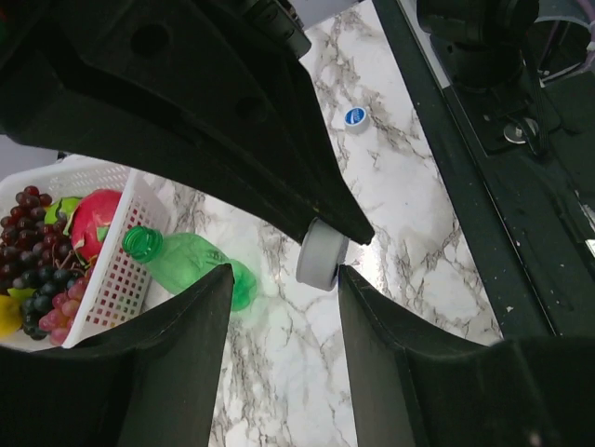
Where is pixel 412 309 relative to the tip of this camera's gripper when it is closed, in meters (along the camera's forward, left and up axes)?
(0.188, -0.111, -0.057)

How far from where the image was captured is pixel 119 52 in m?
0.07

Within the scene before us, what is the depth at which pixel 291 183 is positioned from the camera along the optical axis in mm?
122

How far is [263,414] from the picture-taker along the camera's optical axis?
1.164 feet

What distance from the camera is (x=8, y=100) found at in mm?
76

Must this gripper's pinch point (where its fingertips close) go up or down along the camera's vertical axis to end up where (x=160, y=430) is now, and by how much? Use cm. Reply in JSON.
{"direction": "down", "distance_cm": 2.3}

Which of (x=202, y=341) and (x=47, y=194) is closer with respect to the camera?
(x=202, y=341)

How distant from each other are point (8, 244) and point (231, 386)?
14.77 inches

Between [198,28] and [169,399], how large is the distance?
7.9 centimetres

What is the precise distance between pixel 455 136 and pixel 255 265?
27.0 cm

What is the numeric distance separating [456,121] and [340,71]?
188 mm

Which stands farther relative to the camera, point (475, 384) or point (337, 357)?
point (337, 357)

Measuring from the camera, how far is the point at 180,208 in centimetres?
53.6

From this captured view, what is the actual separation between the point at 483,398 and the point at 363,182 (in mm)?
390

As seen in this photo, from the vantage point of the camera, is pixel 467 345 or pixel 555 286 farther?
pixel 555 286

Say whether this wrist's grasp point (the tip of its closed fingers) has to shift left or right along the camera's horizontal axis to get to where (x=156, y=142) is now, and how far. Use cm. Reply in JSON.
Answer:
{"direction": "left", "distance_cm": 3.2}

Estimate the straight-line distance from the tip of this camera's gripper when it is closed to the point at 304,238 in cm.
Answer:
1.9

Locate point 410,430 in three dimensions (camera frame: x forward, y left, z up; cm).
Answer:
(6.0, -1.8, -3.4)

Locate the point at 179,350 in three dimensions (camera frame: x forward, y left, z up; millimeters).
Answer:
(85, 28, -29)

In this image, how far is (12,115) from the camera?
0.250ft

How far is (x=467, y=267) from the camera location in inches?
13.07

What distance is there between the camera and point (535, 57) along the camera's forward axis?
0.39 m

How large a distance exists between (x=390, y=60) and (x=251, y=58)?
0.43 metres

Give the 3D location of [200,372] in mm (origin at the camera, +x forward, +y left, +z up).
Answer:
(102, 28, -41)

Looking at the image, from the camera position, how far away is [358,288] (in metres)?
0.11

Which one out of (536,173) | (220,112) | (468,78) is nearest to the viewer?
(220,112)

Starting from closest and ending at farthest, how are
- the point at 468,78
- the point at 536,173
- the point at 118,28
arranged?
1. the point at 118,28
2. the point at 536,173
3. the point at 468,78
